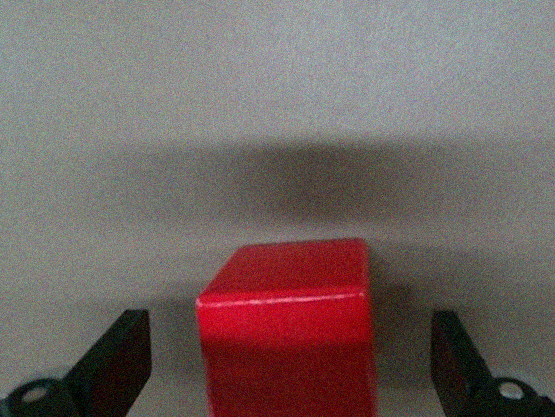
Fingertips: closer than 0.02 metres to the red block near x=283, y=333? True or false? false
